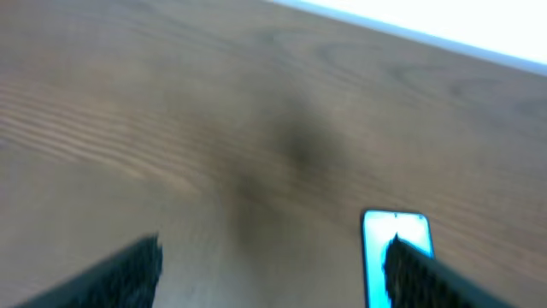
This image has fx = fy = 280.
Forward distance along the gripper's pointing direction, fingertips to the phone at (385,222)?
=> 0.173 m
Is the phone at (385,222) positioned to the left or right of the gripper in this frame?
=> right
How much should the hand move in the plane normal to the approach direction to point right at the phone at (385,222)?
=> right: 0.123 m, down: 0.132 m
